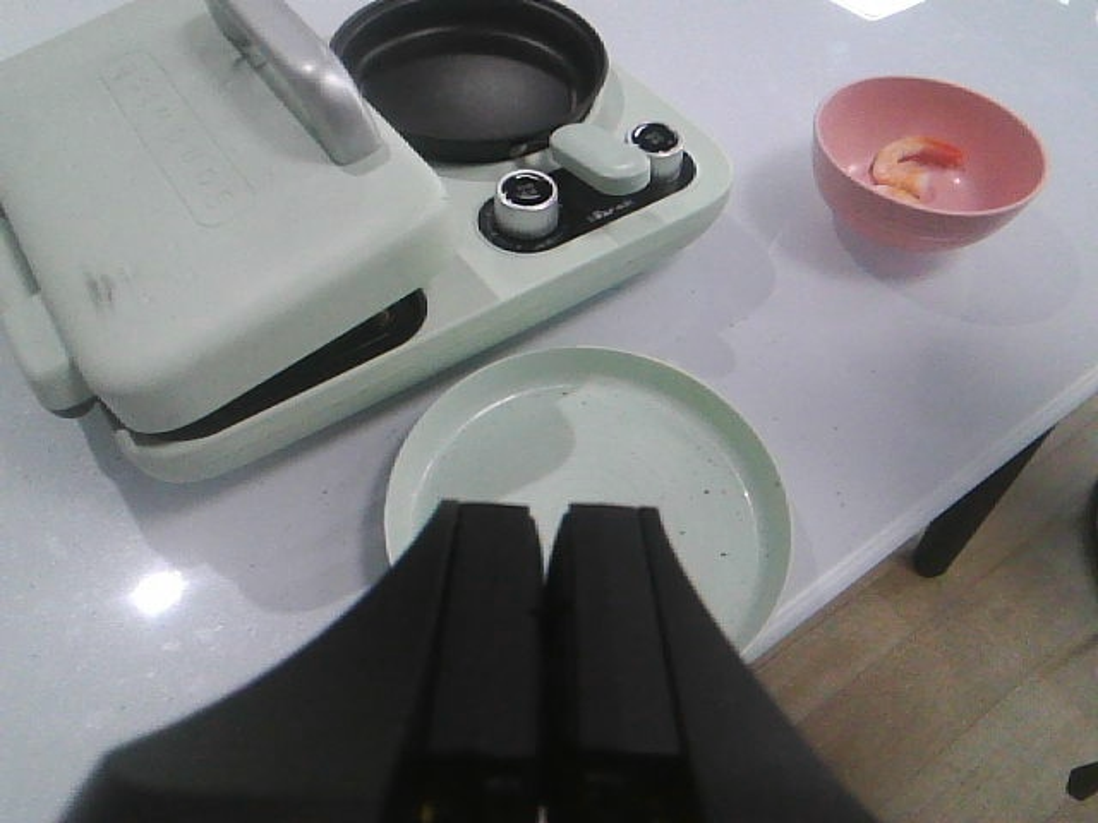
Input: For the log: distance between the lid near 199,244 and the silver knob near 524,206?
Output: Looks like 15.2 centimeters.
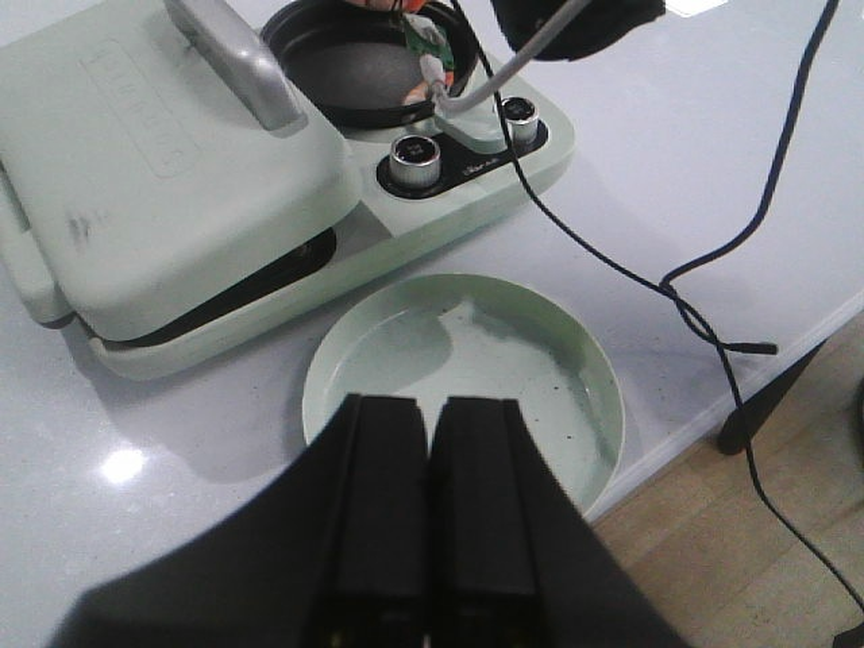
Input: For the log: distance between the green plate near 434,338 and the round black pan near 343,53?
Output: Looks like 25.7 centimeters.
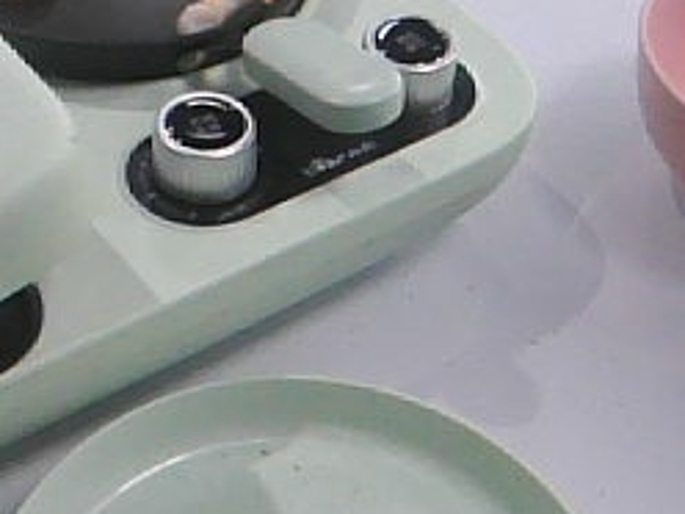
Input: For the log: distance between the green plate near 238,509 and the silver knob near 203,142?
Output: Looks like 11.6 centimeters.
